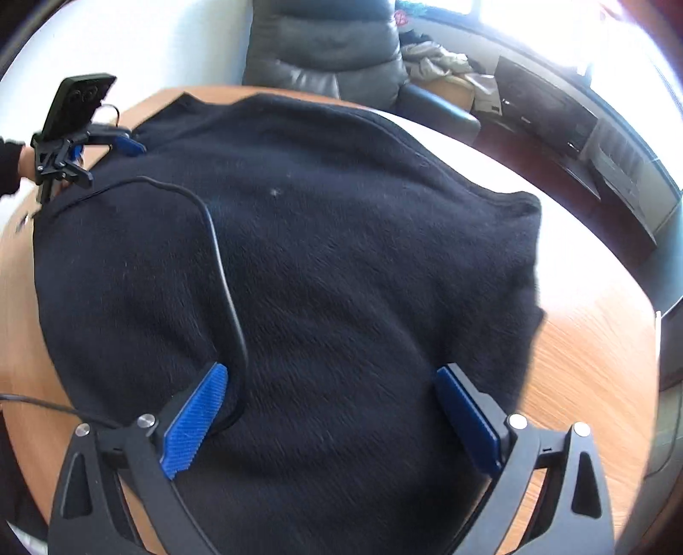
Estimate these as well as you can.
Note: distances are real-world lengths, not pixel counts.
- Pixel (494, 254) and pixel (160, 473): distance?
- about 20.2 centimetres
- Say which is more distant from the camera: pixel (135, 315) or pixel (494, 254).
- pixel (494, 254)
- Range to pixel (466, 132)?
- about 73.3 centimetres
